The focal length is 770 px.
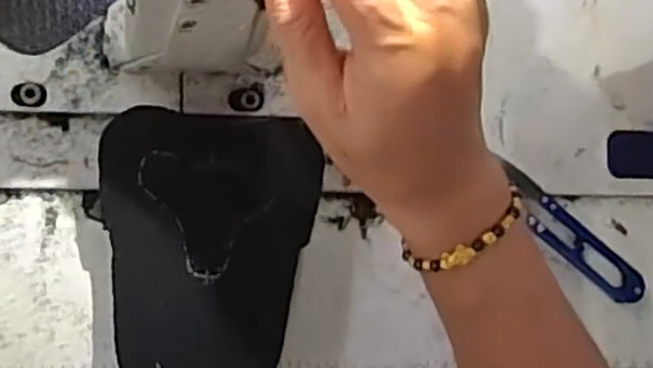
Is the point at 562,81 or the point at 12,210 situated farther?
the point at 562,81

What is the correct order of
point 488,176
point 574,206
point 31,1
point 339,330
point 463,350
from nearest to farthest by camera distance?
point 31,1 < point 488,176 < point 463,350 < point 339,330 < point 574,206

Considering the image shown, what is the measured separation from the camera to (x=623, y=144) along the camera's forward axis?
0.458 metres

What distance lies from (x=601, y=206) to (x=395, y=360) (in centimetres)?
15.1

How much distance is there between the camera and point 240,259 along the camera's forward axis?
365 mm

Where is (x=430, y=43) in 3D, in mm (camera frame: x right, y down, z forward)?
(31, -42, 237)

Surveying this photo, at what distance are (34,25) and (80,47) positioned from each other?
0.157m

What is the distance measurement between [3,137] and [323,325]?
0.635ft

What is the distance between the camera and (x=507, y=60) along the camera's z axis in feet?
1.443

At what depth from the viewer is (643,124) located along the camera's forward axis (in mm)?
462

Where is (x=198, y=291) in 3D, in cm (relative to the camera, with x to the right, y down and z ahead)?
(-6.0, 5.1, 35.8)

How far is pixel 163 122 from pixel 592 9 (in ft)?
0.852

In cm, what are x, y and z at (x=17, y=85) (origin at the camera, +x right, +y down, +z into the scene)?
(-15.6, -5.0, 37.8)

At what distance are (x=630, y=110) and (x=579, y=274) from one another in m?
0.100

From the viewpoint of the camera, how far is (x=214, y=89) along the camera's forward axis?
1.323 ft

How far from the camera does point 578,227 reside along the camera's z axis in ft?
1.464

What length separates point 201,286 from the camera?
0.358 metres

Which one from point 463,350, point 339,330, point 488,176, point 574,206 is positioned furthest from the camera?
point 574,206

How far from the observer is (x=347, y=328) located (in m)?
0.415

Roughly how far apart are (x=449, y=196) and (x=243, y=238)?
0.118m

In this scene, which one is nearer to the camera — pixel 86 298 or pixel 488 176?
pixel 488 176

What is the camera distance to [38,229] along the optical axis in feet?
1.264
